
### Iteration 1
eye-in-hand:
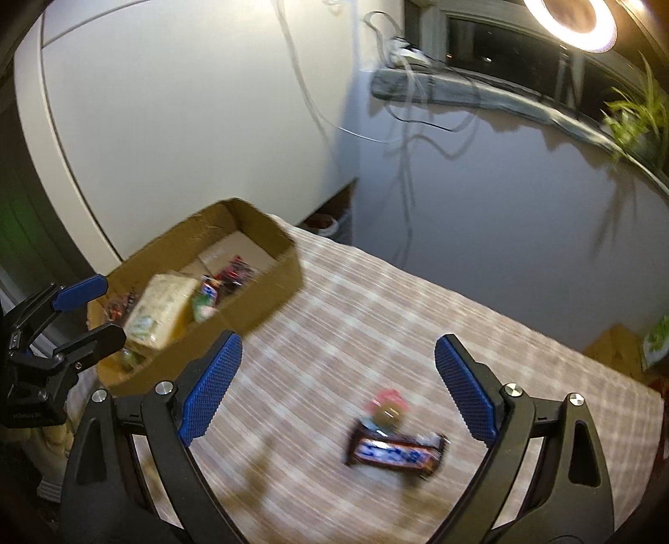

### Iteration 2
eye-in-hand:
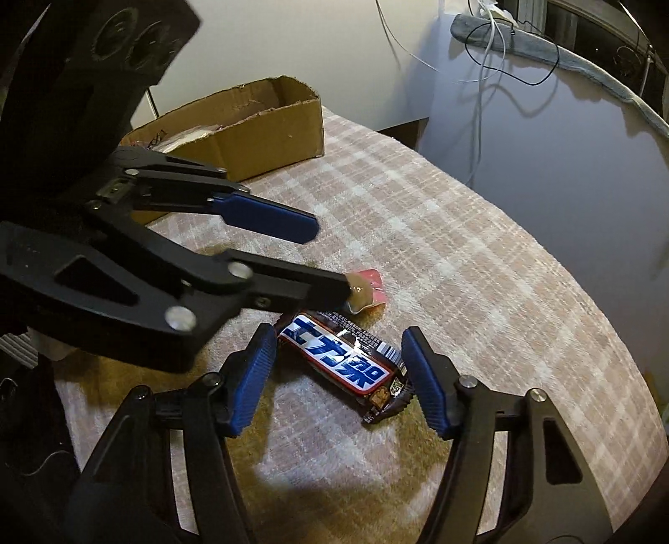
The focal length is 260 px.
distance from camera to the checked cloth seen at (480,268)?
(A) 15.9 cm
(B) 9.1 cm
A
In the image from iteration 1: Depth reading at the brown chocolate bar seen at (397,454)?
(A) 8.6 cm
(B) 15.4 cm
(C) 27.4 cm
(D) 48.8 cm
B
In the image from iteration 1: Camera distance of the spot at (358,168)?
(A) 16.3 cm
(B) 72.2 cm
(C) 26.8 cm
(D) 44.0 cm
B
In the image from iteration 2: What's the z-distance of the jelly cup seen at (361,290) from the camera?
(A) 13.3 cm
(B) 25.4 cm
A
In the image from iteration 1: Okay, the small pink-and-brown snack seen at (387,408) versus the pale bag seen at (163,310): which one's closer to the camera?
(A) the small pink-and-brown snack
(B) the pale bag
A
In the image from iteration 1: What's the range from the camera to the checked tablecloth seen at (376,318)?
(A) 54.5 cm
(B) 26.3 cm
B
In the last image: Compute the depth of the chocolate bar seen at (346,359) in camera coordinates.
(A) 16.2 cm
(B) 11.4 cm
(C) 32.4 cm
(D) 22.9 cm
B
